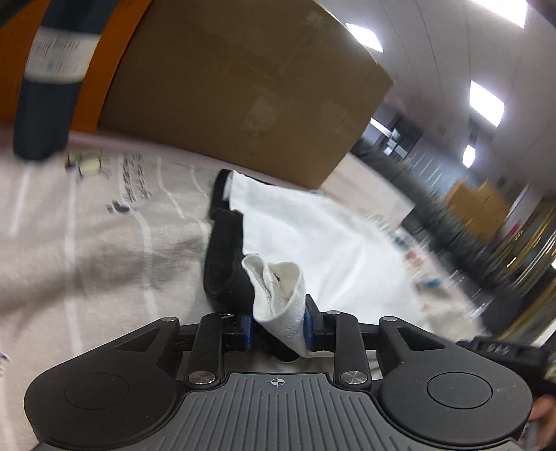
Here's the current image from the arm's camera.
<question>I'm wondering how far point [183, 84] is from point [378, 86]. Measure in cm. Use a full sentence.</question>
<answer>distance from point [378, 86] to point [183, 84] is roughly 33.7 centimeters</answer>
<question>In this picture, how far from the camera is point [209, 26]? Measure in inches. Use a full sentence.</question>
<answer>Seen from the camera, point [209, 26] lies at a depth of 8.6 inches.</answer>
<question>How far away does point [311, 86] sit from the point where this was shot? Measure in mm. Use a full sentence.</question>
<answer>Along the camera's viewing axis, point [311, 86] is 342 millimeters out.</answer>
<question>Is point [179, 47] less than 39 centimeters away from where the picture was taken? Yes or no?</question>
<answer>yes</answer>
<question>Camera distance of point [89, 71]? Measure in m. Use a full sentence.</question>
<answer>The range from the camera to point [89, 71] is 0.173 meters.</answer>
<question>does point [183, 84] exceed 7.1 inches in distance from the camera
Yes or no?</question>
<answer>yes</answer>
